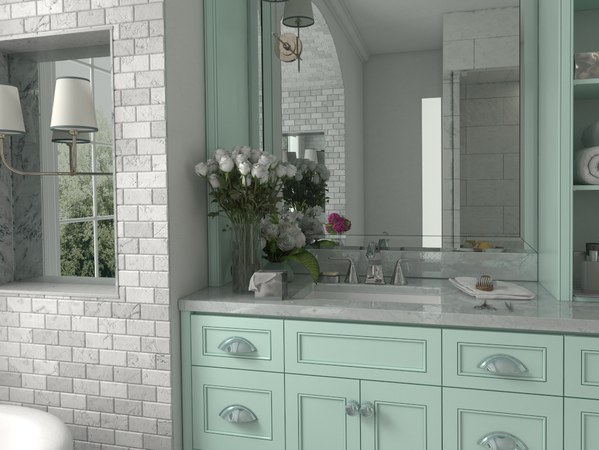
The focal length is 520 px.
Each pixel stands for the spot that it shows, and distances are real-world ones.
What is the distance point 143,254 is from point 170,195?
0.26 metres

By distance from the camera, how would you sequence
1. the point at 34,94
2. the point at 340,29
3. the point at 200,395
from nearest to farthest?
the point at 200,395, the point at 34,94, the point at 340,29

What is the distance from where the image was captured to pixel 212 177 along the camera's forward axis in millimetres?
2200

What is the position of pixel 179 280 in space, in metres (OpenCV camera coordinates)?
(-0.50, 0.32, 2.16)

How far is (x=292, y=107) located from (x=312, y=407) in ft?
4.89

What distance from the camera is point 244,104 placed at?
2742 millimetres

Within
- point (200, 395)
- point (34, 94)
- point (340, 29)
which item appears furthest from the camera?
point (340, 29)

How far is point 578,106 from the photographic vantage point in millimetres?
2393

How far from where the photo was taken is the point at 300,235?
252cm

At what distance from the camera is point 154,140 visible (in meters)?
2.07

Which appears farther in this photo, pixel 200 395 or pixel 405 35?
pixel 405 35

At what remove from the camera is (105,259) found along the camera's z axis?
236 cm

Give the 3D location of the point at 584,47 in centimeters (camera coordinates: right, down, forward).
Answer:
(131, -72, 238)

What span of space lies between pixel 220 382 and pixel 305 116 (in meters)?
1.38

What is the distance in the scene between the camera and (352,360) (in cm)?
198

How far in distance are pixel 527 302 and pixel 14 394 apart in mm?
2217

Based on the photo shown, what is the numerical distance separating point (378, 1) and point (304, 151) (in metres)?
0.84

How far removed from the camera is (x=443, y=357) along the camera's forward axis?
1.88 meters

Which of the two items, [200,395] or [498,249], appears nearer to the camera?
[200,395]

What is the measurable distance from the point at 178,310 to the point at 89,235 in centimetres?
59

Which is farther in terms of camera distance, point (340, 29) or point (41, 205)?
point (340, 29)

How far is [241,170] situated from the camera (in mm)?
2096

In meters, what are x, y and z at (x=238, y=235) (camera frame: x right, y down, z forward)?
(-0.26, 0.14, 2.23)
